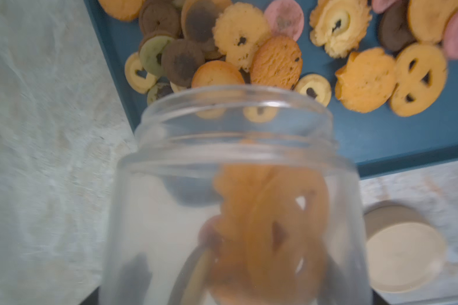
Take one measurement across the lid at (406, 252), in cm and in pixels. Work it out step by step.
Real size ≈ 8.9 cm
Edges: (403, 206), (409, 290)
Apparent size = √((409 - 403)² + (290 - 206)²) = 84 px
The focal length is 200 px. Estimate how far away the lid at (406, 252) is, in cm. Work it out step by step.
Distance = focal length × real size / apparent size = 200 × 8.9 / 84 = 21.2 cm
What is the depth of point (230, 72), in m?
0.139
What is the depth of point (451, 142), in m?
0.170
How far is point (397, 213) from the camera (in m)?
0.187
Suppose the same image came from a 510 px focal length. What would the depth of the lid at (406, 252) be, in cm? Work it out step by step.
Distance = focal length × real size / apparent size = 510 × 8.9 / 84 = 54.0 cm
